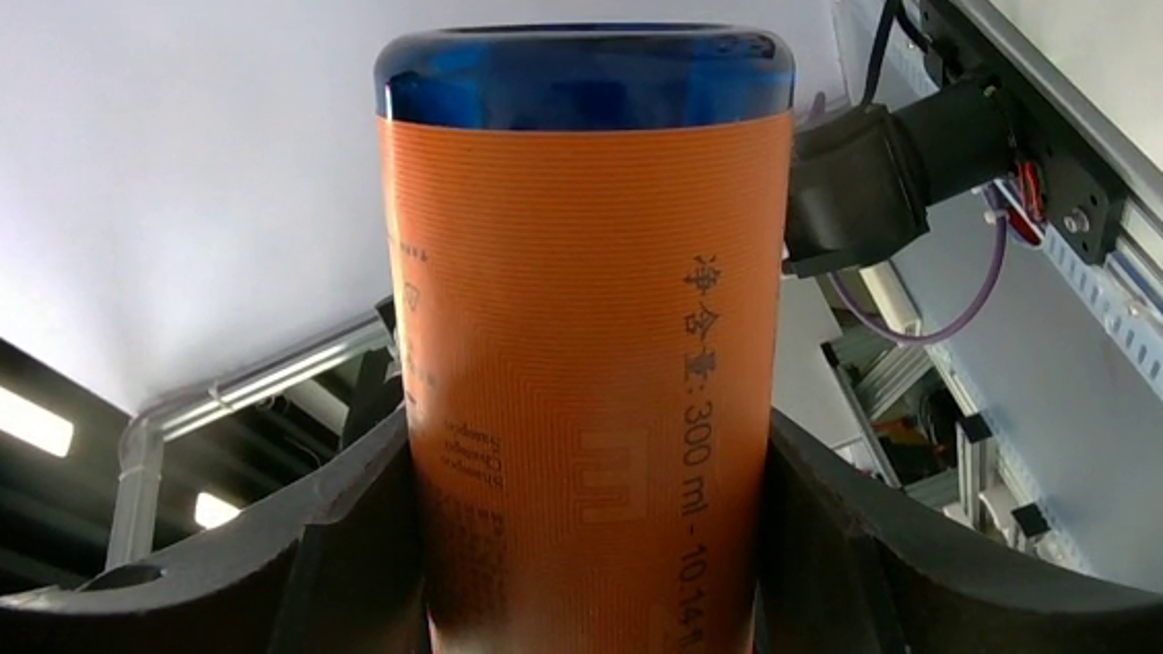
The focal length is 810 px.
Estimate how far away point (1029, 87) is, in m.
0.442
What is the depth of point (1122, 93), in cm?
36.7
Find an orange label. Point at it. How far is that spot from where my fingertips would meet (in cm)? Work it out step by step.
Where the fingertips would meet: pixel (590, 409), depth ≈ 14.9 cm
Orange label: pixel (592, 421), depth ≈ 9.4 cm
Ahead = object depth - fingertip depth = 9.4 - 14.9 = -5.5 cm
Right of the fingertips ≈ 0.1 cm
Down from the fingertips ≈ -0.6 cm
Total distance = sqrt(ahead^2 + right^2 + down^2) = sqrt((-5.5)^2 + 0.1^2 + (-0.6)^2) = 5.5 cm
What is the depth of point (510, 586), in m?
0.104
